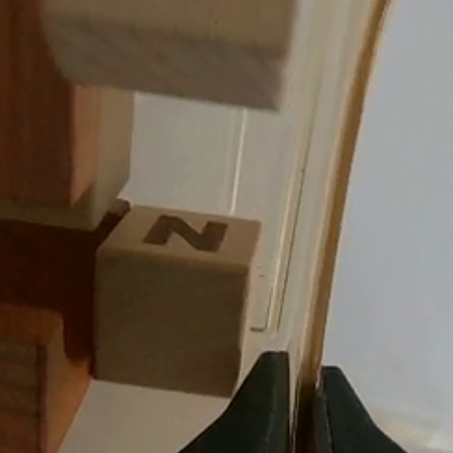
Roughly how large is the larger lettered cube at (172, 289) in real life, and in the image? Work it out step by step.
Physical size ≈ 3.4 cm
Endpoints: (159, 386), (183, 211)
Size in the image = sqrt((183 - 159)^2 + (386 - 211)^2) = 177 px
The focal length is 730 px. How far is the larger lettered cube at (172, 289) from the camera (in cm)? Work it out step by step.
Depth = focal length * physical size / size in the image = 730 * 3.4 / 177 = 14.0 cm
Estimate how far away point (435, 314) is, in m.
0.879
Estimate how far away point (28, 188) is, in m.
0.105
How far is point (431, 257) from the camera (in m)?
0.818
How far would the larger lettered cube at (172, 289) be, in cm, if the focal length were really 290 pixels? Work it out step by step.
Depth = focal length * physical size / size in the image = 290 * 3.4 / 177 = 5.6 cm
